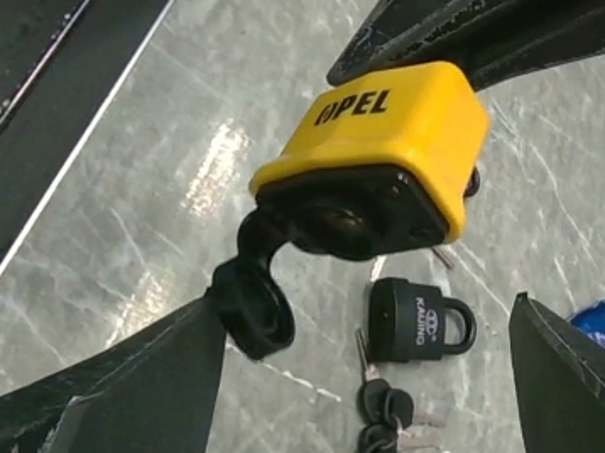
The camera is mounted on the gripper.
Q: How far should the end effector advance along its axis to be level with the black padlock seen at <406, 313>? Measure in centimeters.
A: 16.3 cm
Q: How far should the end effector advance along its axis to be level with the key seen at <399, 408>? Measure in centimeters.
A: 11.6 cm
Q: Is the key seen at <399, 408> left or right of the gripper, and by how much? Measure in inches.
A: 0.5 in right
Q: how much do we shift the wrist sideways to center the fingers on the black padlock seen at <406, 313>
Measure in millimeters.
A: 16 mm right
